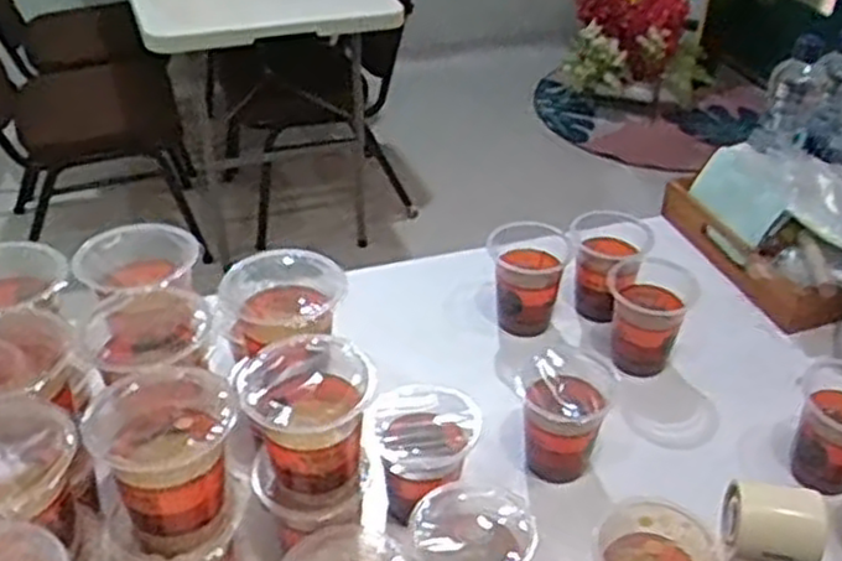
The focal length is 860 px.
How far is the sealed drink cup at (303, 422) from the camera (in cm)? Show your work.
Opposite edges: (308, 333), (308, 512)
Real size ≈ 12.9 cm
Size in pixels = 512 − 333 = 179 px
Depth = focal length × real size / size in pixels = 860 × 12.9 / 179 = 62.0 cm
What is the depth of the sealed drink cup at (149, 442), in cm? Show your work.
Opposite edges: (160, 367), (160, 537)
Real size ≈ 11.4 cm
Size in pixels = 537 − 367 = 170 px
Depth = focal length × real size / size in pixels = 860 × 11.4 / 170 = 57.7 cm
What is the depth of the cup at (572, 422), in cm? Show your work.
Opposite edges: (563, 344), (563, 483)
Real size ≈ 12.5 cm
Size in pixels = 483 − 344 = 139 px
Depth = focal length × real size / size in pixels = 860 × 12.5 / 139 = 77.3 cm
